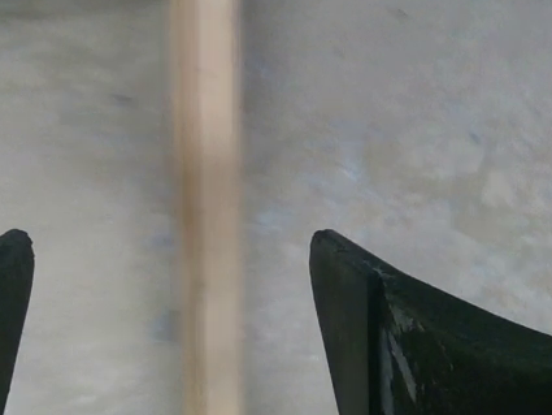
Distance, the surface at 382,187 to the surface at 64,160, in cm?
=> 13.8
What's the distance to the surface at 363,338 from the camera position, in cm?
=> 11.5
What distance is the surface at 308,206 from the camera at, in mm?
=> 251
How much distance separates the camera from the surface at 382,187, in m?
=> 0.261
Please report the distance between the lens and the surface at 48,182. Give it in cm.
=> 21.6
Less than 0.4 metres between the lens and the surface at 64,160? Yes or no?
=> yes
